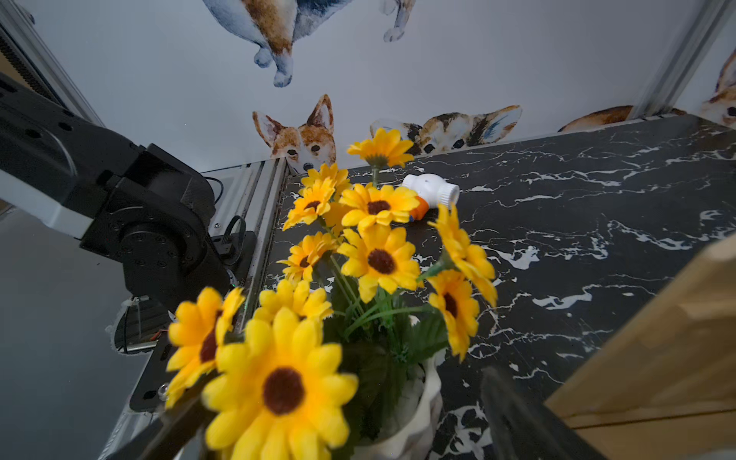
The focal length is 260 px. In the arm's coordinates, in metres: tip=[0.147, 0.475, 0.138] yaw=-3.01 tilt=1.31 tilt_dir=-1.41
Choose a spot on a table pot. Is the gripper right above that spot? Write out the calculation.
Table pot: pixel (406, 413)
Going straight down, the gripper lands at: (369, 423)
Offset right in the picture ≈ 0.019 m
Offset up in the picture ≈ 0.005 m
Picture right, in the arm's axes = (cos(yaw), sin(yaw)) = (cos(-3.01), sin(-3.01)) = (-0.991, -0.131)
Picture up, in the arm's axes = (-sin(yaw), cos(yaw)) = (0.131, -0.991)
Move = offset right · picture right + offset up · picture up = 0.019 · (-0.991, -0.131) + 0.005 · (0.131, -0.991) = (-0.018, -0.007) m
Goal = tip + move = (0.147, 0.475) + (-0.018, -0.007) = (0.129, 0.468) m
Length of the move = √((-0.018)² + (-0.007)²) = 0.019 m
Lined up (within 0.02 m)? 0.019 < 0.02, so yes
